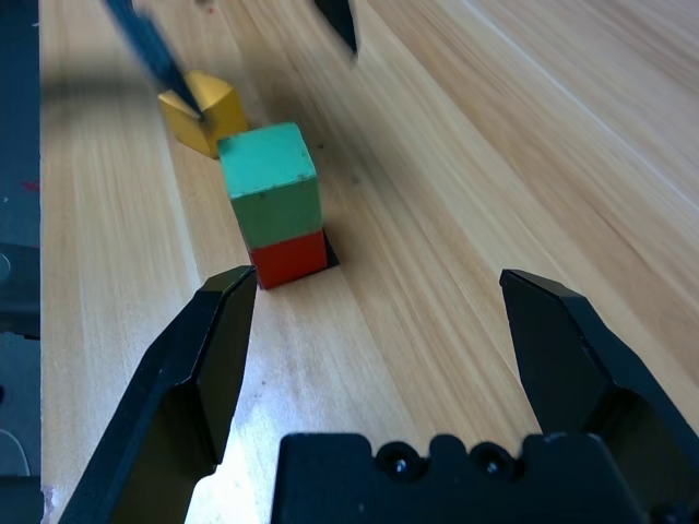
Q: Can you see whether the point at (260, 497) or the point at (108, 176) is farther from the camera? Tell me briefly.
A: That would be the point at (108, 176).
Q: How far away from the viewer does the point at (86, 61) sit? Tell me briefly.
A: Roughly 15 inches.
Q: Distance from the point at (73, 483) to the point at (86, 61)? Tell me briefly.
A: Estimated: 14 inches.
